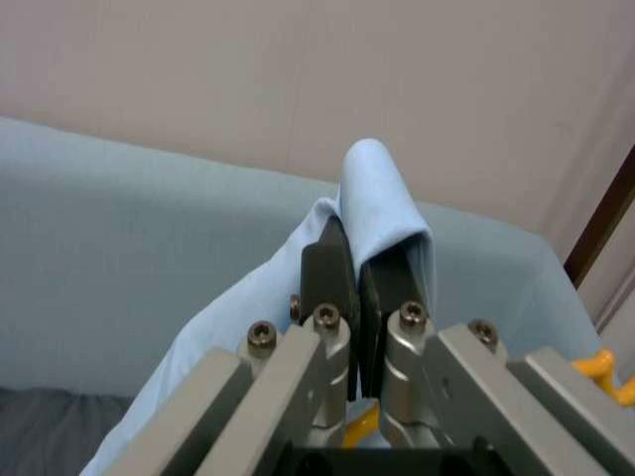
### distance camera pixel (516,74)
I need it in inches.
Somewhere near 26.1 inches.

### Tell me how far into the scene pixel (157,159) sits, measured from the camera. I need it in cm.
Looks like 56.4 centimetres.

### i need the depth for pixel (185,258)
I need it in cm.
It's roughly 59.1 centimetres from the lens.

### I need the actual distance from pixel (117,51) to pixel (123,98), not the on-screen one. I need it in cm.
Close to 6.0 centimetres.

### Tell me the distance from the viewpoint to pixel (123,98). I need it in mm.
About 580 millimetres.

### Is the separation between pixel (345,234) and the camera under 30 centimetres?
Yes.

